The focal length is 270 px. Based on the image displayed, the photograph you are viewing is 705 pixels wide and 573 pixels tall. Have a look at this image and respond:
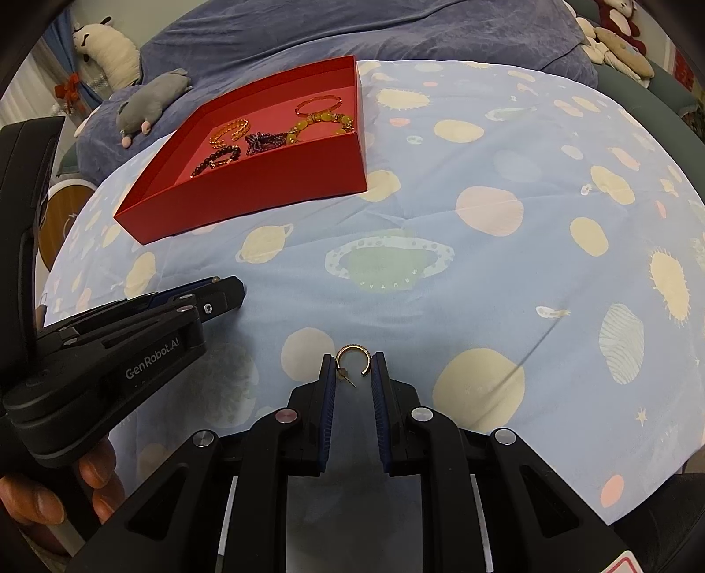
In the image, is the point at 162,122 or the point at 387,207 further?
the point at 162,122

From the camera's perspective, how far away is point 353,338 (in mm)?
136

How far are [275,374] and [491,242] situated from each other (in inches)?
5.60

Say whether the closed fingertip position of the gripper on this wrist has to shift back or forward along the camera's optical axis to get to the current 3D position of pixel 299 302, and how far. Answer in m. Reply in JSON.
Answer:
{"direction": "forward", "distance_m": 0.023}

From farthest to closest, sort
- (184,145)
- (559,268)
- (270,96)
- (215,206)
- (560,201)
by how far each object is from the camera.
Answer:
(270,96) > (184,145) > (215,206) > (560,201) > (559,268)

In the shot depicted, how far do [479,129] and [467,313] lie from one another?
0.611ft

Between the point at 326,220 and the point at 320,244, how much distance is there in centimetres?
2.0

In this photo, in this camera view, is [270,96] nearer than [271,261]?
No

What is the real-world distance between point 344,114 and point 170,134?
443 mm

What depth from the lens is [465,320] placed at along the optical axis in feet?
0.42

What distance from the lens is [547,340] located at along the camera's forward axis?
0.11 metres

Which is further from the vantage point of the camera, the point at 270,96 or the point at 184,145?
the point at 270,96

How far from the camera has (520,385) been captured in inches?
4.21

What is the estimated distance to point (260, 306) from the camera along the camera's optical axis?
0.513ft

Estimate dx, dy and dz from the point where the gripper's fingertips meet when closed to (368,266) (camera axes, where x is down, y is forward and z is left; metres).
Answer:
(-0.053, 0.024, -0.007)

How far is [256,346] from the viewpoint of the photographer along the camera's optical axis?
5.70 inches

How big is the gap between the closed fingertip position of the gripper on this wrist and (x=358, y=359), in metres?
0.006

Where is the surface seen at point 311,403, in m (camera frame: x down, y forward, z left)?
(0.036, 0.086, 0.014)

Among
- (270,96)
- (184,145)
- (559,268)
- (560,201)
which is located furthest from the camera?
(270,96)

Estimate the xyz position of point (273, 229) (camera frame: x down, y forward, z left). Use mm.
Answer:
(-47, 183, 57)

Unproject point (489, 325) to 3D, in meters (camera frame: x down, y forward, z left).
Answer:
(0.015, 0.124, -0.068)

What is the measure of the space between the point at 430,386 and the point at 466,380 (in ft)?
0.06

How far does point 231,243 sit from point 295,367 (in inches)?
4.31

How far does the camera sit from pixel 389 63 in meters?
0.32

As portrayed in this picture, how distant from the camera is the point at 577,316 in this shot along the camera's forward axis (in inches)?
4.44

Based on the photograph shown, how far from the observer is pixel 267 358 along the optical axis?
14.0 cm

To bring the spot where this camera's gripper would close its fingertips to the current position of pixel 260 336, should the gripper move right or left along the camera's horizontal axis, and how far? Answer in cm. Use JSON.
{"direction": "left", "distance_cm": 5.4}
